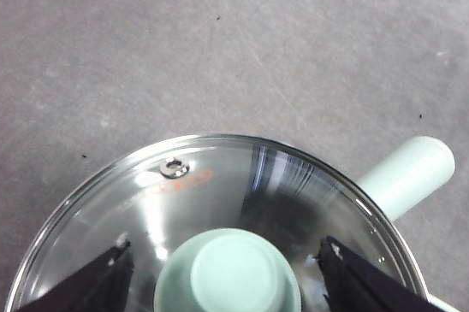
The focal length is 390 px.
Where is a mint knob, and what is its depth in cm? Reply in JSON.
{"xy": [228, 296], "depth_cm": 10.9}
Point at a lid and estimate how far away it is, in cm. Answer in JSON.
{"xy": [204, 208], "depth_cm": 18.5}
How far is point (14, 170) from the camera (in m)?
0.33
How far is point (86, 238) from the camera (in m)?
0.17
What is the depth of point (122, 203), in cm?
17.4
